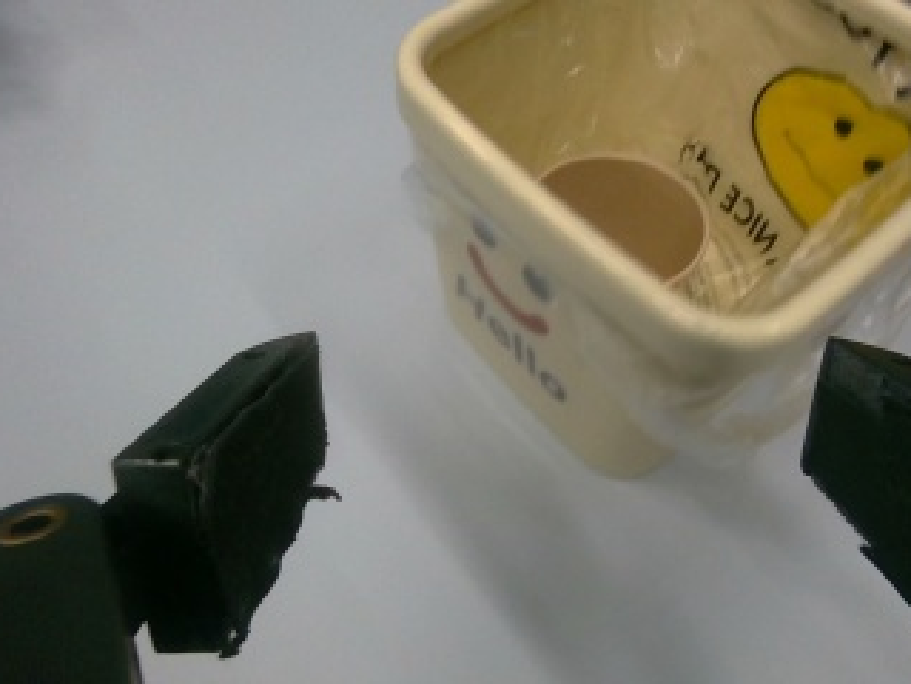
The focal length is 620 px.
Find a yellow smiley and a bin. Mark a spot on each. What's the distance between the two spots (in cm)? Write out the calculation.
Yellow smiley: pixel (829, 138), depth ≈ 25.5 cm
Bin: pixel (542, 81), depth ≈ 26.0 cm
Offset across the image ≈ 12.2 cm
Depth offset = 26.0 - 25.5 = 0.5 cm
Distance = sqrt(offset across the image^2 + depth offset^2) = sqrt(12.2^2 + 0.5^2) = 12.2 cm
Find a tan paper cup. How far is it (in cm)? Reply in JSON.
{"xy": [630, 198], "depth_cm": 27.0}
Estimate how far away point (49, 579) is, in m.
0.054
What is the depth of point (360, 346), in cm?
31.0
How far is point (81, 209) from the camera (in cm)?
34.4
